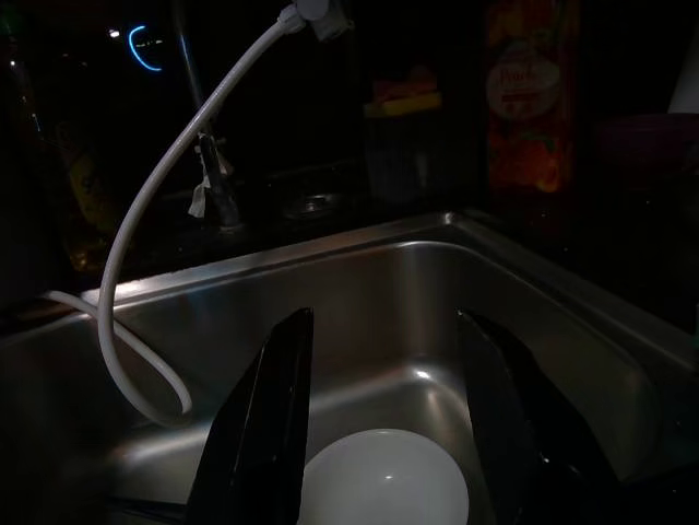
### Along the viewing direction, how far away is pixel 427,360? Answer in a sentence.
Pixel 427,360 is at a depth of 53.3 cm.

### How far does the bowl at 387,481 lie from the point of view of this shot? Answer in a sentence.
Looking through the camera, the bowl at 387,481 is about 42.1 cm away.

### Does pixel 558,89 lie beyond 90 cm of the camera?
no

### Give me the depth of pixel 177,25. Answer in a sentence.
Pixel 177,25 lies at roughly 44.0 cm from the camera.

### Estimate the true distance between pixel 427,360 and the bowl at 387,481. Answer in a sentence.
Measured in 3D, the distance from pixel 427,360 to the bowl at 387,481 is 15.5 cm.

